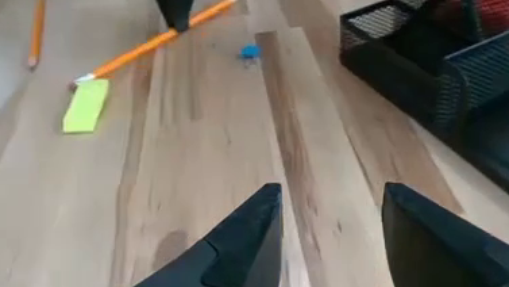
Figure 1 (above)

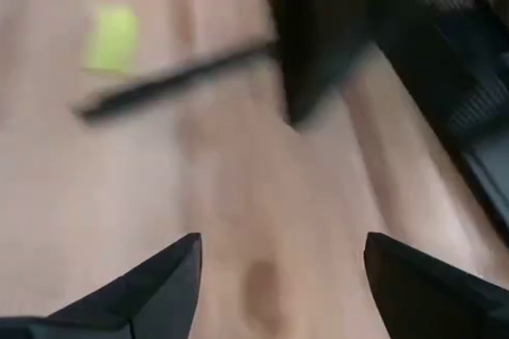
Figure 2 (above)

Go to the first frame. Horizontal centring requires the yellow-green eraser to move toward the right.
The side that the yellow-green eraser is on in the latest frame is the left.
